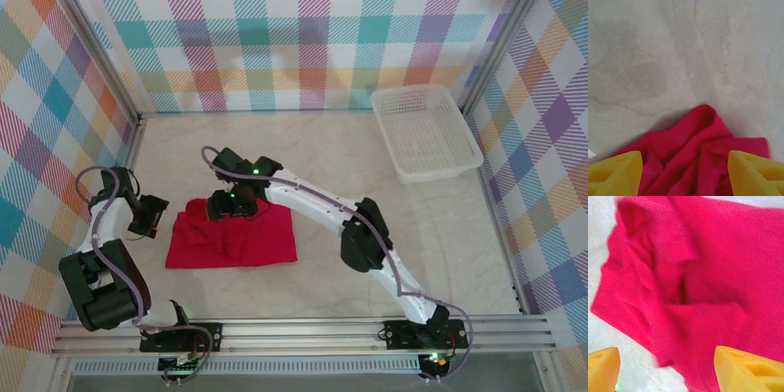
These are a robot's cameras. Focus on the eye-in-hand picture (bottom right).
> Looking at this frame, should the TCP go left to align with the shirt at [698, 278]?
No.
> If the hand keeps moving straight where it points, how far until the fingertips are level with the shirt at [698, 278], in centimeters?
10.4 centimeters.
